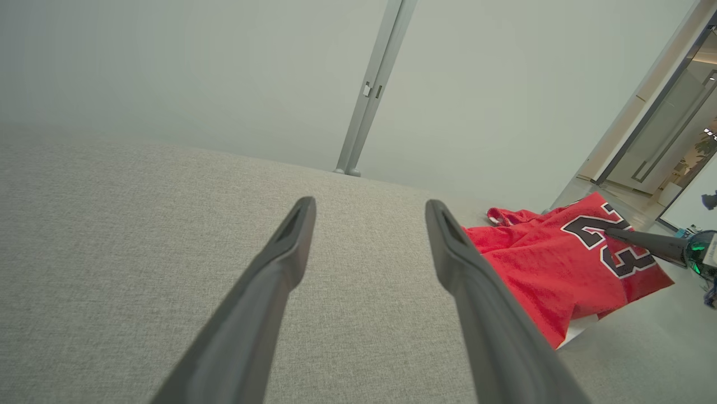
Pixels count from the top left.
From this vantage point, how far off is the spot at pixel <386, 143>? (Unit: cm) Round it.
~81 cm
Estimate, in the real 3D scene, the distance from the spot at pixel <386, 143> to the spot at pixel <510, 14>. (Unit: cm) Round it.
~47 cm
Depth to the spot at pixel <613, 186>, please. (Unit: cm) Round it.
~335 cm
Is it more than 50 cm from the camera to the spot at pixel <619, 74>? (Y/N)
Y
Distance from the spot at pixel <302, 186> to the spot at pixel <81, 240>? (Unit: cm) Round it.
~24 cm
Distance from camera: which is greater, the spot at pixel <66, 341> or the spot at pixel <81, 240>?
the spot at pixel <81, 240>
